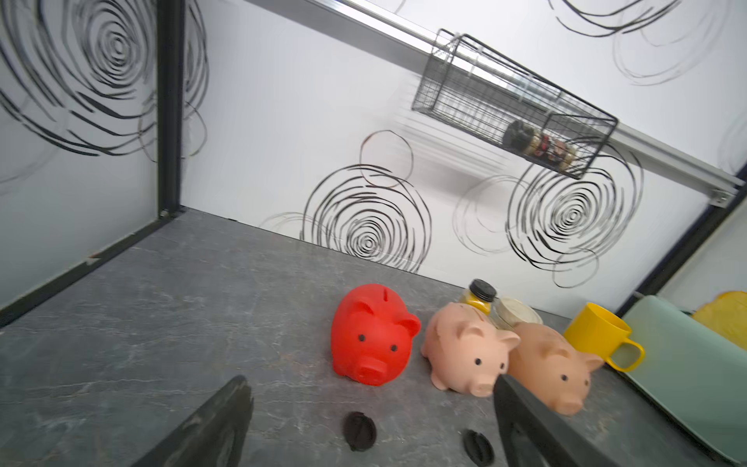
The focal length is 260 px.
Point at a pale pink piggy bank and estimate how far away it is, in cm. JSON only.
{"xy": [465, 349], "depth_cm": 32.6}
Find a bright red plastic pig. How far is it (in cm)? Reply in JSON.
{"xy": [374, 328], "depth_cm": 28.8}
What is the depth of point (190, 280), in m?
0.39
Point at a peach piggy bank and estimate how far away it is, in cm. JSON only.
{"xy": [548, 365], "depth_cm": 35.5}
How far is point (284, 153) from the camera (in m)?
0.56
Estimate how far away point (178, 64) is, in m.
0.46
